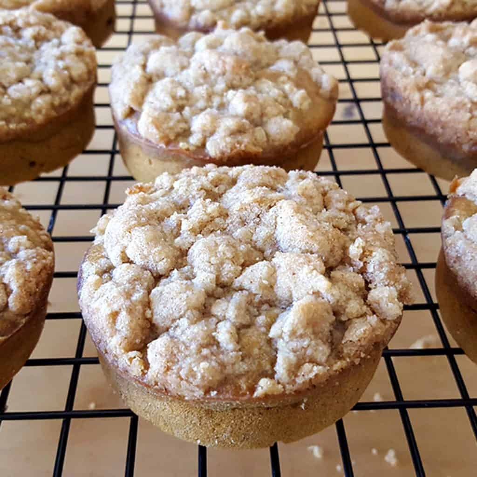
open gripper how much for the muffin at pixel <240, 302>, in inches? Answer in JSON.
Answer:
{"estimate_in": 2.7}
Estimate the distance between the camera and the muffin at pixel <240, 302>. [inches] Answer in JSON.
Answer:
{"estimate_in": 7.2}
